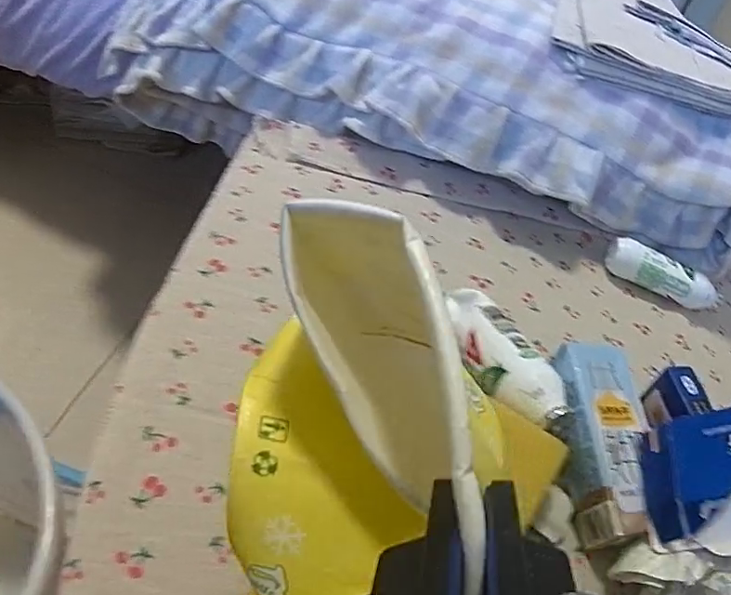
the spot at (455,97) minus the spot at (396,331) depth (m): 0.328
camera-to-spot at (154,570) distance (m): 0.219
the spot at (5,213) depth (m): 0.778
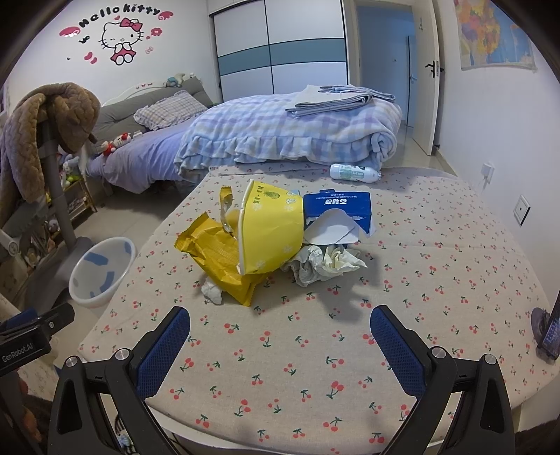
the spot at (306,130) minus the spot at (333,278) depth (m): 0.189
camera-to-spot at (356,95) distance (m): 0.398
the spot at (296,322) depth (m): 0.226
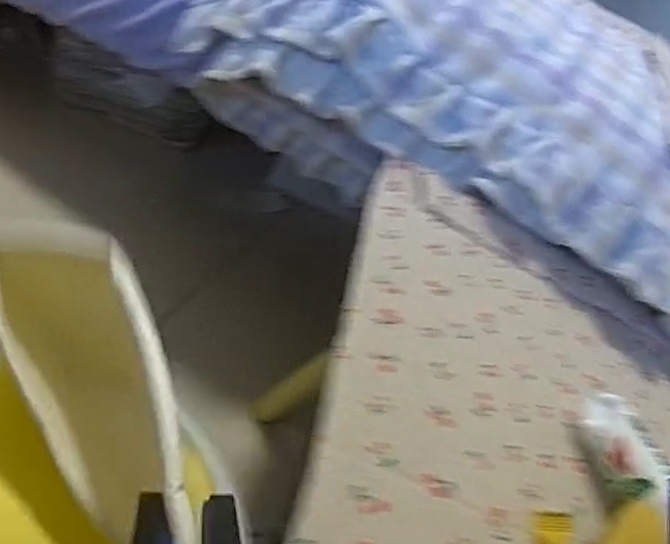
the spot at (341,185) minus the spot at (564,140) depth (m): 0.154
camera-to-spot at (385,439) distance (m): 0.305
the spot at (281,159) depth (m): 0.994
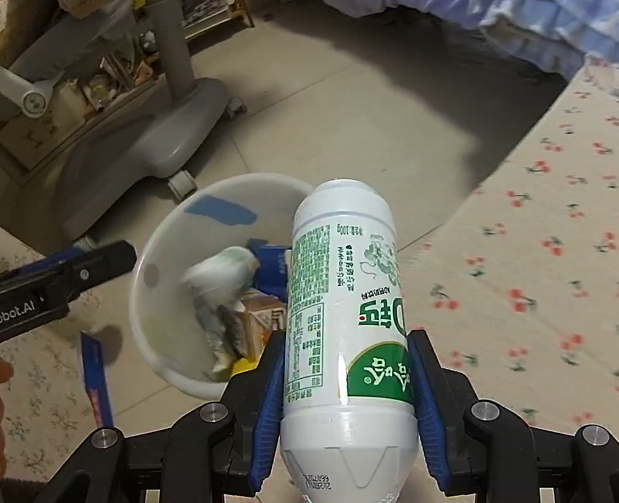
camera-to-spot at (171,285) distance (m): 0.330
the spot at (422,215) depth (m): 0.622
